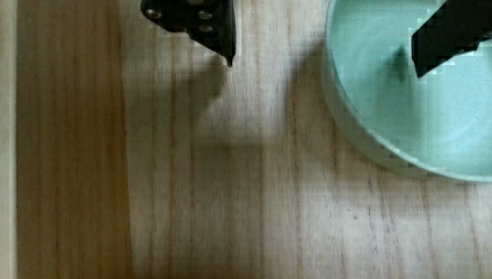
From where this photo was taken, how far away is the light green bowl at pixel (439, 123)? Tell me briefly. About 181 millimeters.
